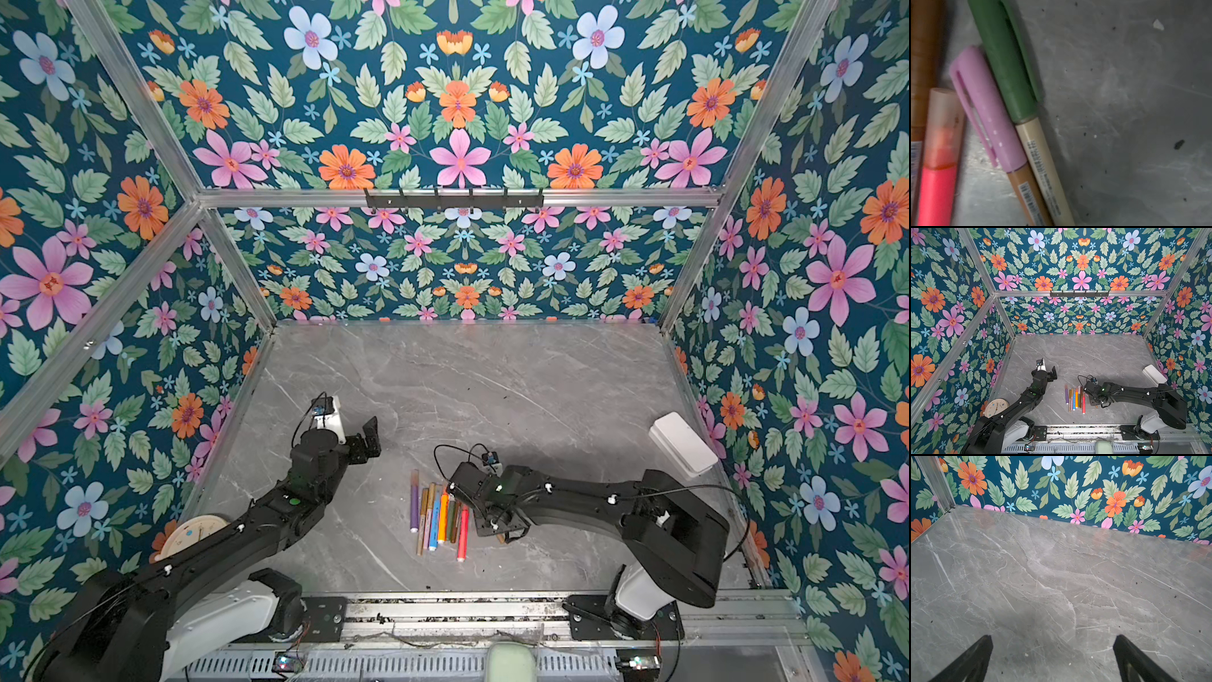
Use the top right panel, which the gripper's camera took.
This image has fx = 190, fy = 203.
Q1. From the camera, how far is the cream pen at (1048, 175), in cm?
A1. Relative to the camera, the cream pen at (1048, 175) sits at a depth of 10.0 cm.

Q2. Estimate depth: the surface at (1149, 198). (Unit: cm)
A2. The estimated depth of the surface at (1149, 198) from the camera is 11.0 cm.

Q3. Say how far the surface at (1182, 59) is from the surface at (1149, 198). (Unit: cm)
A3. The real-world distance between the surface at (1182, 59) and the surface at (1149, 198) is approximately 7.4 cm.

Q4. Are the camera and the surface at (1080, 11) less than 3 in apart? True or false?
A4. false

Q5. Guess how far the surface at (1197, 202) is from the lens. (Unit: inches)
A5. Looking through the camera, the surface at (1197, 202) is about 4.3 in away.

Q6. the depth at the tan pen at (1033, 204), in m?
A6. The tan pen at (1033, 204) is at a depth of 0.099 m.

